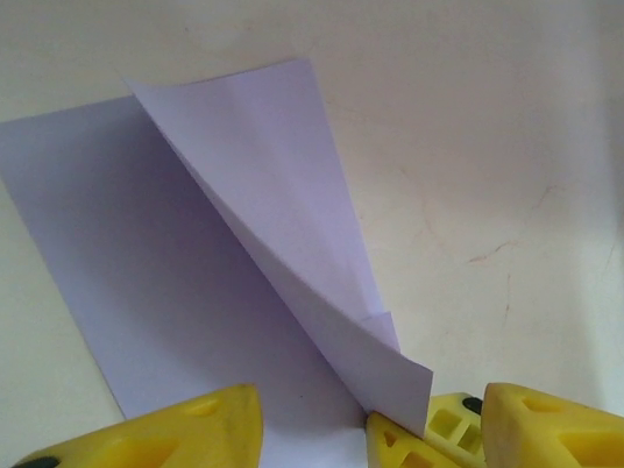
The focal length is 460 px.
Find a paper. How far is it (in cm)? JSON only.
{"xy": [189, 310], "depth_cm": 14.0}
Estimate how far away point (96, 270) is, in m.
0.123
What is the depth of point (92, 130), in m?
0.121
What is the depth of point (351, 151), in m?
0.177
